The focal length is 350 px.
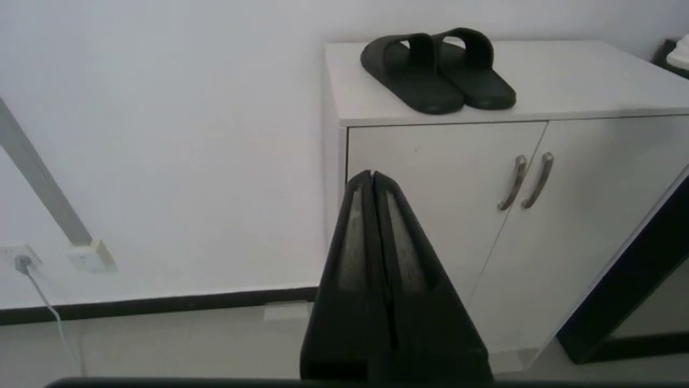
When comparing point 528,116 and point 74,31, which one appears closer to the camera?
point 528,116

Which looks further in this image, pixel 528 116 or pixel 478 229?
pixel 478 229

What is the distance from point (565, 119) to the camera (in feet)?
1.267

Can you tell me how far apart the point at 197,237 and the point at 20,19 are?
458 mm

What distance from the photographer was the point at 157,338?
872 millimetres

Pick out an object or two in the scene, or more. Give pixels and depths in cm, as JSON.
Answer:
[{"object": "black slippers", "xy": [440, 70], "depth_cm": 42.1}]

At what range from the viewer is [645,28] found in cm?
62.2

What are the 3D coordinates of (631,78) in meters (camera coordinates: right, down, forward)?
(0.399, -0.162, 0.472)

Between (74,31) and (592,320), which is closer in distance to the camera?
(74,31)

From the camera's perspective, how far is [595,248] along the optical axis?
1.782 ft

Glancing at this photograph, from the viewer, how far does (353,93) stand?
0.388 meters

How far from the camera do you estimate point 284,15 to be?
0.528m

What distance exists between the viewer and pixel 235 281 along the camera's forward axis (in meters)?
0.874

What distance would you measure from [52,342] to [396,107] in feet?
3.339

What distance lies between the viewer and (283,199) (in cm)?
73.0

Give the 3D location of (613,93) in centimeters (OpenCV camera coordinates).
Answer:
(33.5, -12.6, 42.3)

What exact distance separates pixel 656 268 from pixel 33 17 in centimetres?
107.8

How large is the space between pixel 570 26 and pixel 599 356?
32.05 inches
